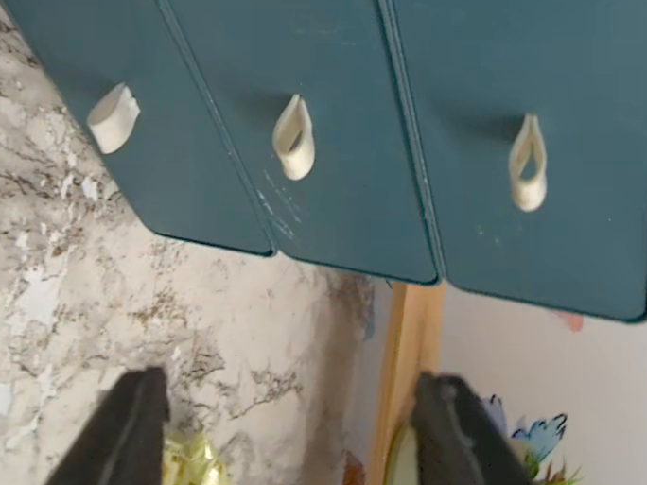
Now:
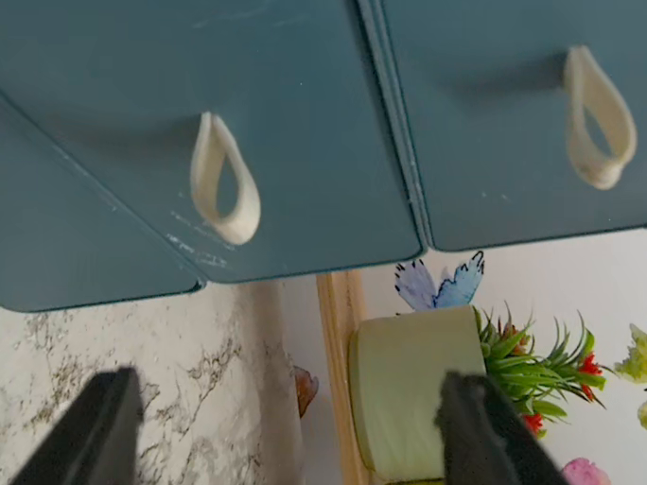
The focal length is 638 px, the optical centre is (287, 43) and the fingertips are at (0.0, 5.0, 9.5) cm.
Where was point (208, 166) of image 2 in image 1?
[289, 126]
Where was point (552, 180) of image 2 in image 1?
[530, 234]
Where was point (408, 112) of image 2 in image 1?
[420, 132]
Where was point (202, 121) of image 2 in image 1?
[292, 99]
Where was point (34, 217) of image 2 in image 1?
[181, 146]
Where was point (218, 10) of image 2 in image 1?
[311, 27]
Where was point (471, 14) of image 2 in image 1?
[454, 68]
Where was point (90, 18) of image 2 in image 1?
[244, 14]
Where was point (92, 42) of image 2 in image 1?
[242, 29]
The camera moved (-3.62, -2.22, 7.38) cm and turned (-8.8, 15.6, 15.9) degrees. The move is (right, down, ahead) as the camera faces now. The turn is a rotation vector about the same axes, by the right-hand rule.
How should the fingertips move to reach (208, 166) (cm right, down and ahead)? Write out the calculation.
Same point in image 1: (289, 126)
Lens distortion: small
With the camera's turn undone = (289, 126) rotated by (8.8, -15.6, -15.9) degrees = (124, 50)
Parallax in y = 50 - 166 = -116 px
Pixels from centre = 50 - 43 = 7 px
Depth = (focal length * move down - pixels from centre * move ahead) / parallax = (638 * (-2.22) - 7 * 7.38) / (-116) = (-1416.36 - 51.66) / (-116) = -1468.02 / (-116) = 12.7 cm
Right of the camera ~ -1.6 cm
Down from the camera ~ 2.3 cm
From the fingertips = (right, down, depth) - fingertips = (-1.6, 2.3, 12.7) - (0.0, 5.0, 9.5) = (-1.6, -2.7, 3.2) cm
Between the fingers? no
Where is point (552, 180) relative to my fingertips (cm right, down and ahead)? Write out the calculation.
Same point in image 1: (530, 234)
Lens distortion: small
With the camera's turn undone = (530, 234) rotated by (8.8, -15.6, -15.9) degrees = (369, 79)
Parallax in x = 369 - 552 = -183 px
Pixels from centre = 369 - 287 = 82 px
Depth = (focal length * move right - pixels from centre * move ahead) / parallax = (638 * (-3.62) - 82 * 7.38) / (-183) = (-2309.56 - 605.16) / (-183) = -2914.72 / (-183) = 15.9 cm
Right of the camera ~ 6.7 cm
Down from the camera ~ 3.2 cm
From the fingertips = (right, down, depth) - fingertips = (6.7, 3.2, 15.9) - (0.0, 5.0, 9.5) = (6.7, -1.8, 6.4) cm
Between the fingers? no
